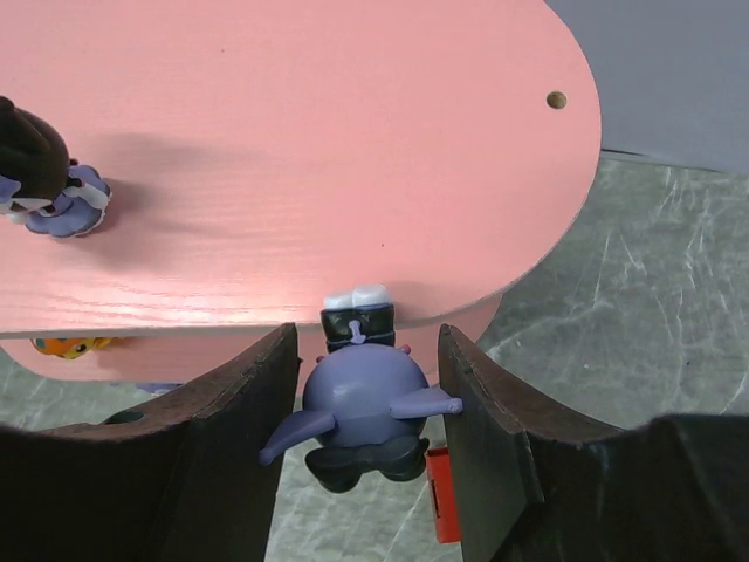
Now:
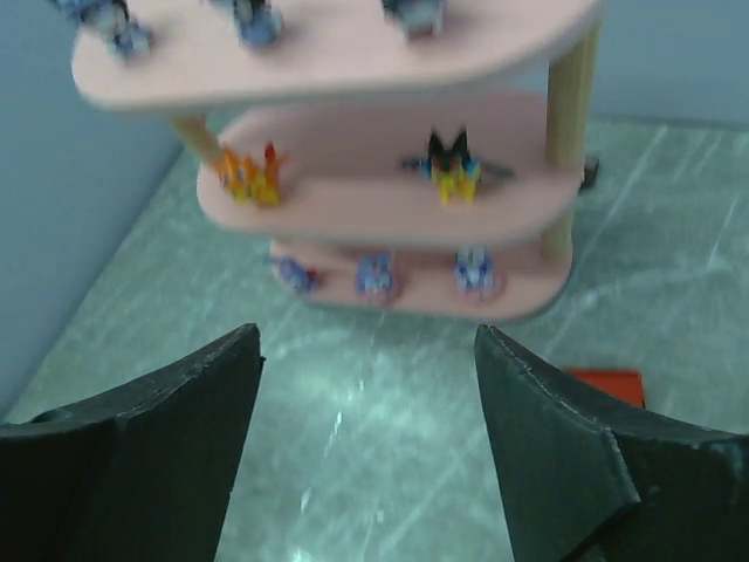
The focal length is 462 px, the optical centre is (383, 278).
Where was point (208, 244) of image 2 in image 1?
hidden
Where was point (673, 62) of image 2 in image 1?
hidden
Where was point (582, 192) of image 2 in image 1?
hidden
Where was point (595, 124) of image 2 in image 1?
hidden
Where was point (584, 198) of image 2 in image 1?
hidden
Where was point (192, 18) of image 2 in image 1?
out of view
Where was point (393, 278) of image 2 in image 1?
hidden
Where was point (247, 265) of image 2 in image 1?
hidden
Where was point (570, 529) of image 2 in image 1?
on the gripper
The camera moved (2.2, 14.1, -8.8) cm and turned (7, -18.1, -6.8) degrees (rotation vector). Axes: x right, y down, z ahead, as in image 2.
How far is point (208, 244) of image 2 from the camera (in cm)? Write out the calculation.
In image 1: hidden, so can't triangulate
Estimated depth ≈ 73.0 cm
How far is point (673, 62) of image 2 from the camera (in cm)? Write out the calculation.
In image 1: hidden, so can't triangulate
Estimated depth ≈ 54.0 cm
